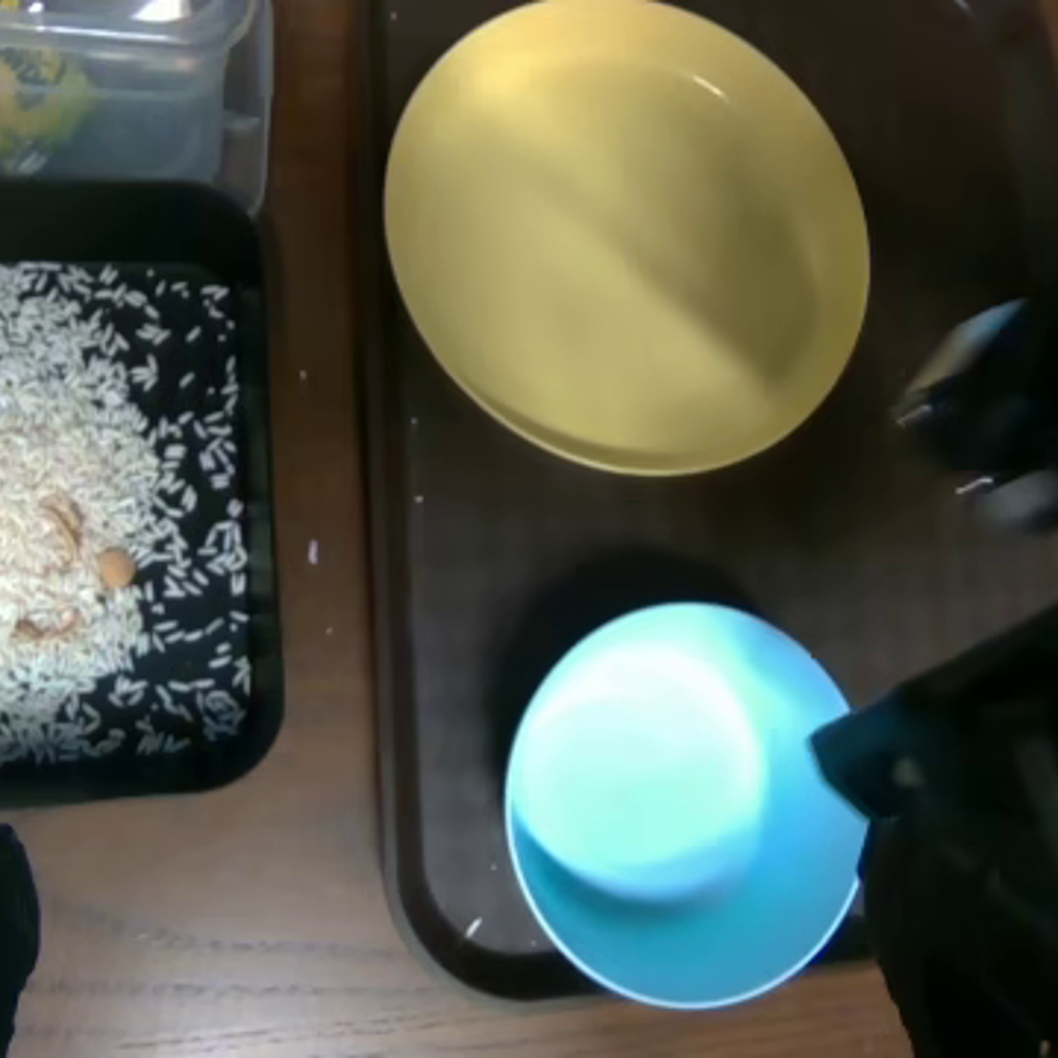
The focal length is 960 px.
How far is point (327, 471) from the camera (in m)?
0.328
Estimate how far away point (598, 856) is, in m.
0.319
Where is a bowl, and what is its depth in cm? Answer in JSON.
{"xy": [689, 800], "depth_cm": 32.7}
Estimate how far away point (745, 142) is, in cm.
37.2
